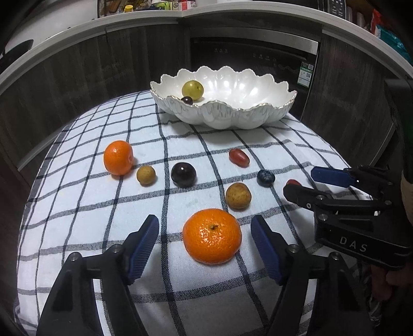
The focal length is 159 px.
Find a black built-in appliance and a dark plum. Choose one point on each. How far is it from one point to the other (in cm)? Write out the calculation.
Black built-in appliance: at (253, 57), depth ≈ 45.3 cm
Dark plum: at (183, 174), depth ≈ 16.8 cm
Offset in the image plane ≈ 49.1 cm
Depth offset = 45.3 - 16.8 = 28.5 cm
Straight-line distance = √(offset in the image plane² + depth offset²) = √(49.1² + 28.5²) = 56.8 cm
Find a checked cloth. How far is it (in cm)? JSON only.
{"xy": [77, 232], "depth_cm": 12.9}
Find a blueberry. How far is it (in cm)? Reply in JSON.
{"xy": [266, 178], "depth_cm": 17.0}
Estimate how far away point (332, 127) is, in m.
0.389
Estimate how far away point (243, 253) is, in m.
0.125
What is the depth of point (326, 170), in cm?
14.4
